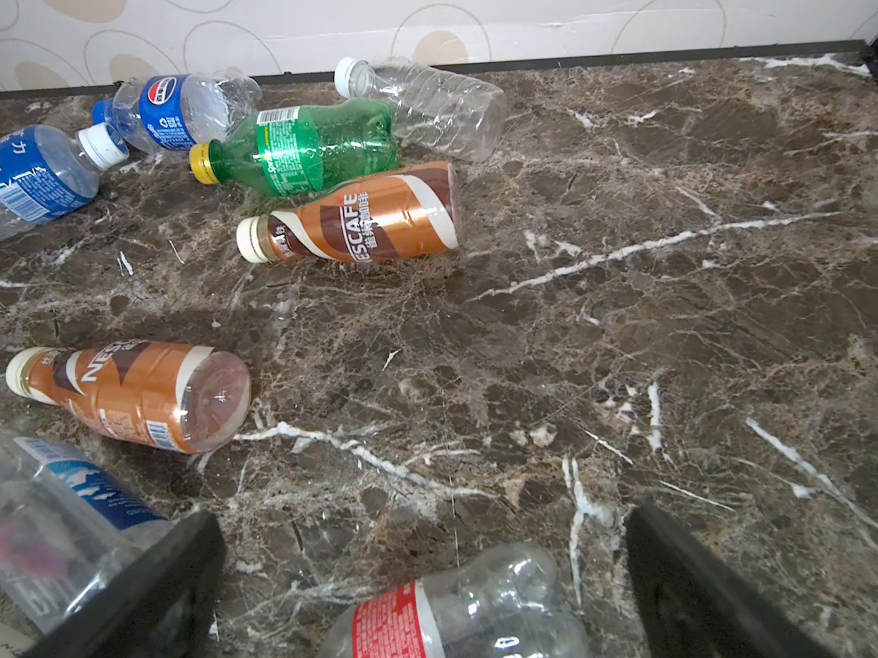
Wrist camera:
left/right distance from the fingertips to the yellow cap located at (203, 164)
Best guess: 0.167 meters left.
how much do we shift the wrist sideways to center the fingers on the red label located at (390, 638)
Roughly 0.013 meters left.
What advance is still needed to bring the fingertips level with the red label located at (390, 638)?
That'd be 0.039 meters.
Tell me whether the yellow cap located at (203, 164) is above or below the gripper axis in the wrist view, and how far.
The yellow cap located at (203, 164) is 0.023 meters up.
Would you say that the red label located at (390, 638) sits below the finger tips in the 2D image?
Yes.
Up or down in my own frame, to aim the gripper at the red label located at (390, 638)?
In the gripper's frame, the vertical direction toward the red label located at (390, 638) is down.
